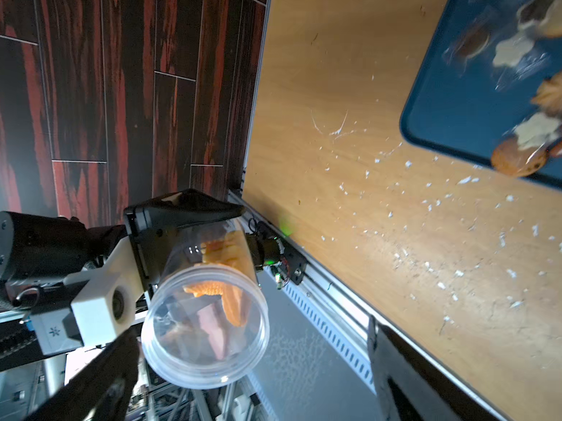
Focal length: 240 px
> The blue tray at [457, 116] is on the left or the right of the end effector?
right
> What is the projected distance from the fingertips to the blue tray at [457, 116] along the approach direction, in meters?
0.265
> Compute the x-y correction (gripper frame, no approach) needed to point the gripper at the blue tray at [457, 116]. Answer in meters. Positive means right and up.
0.262, 0.041
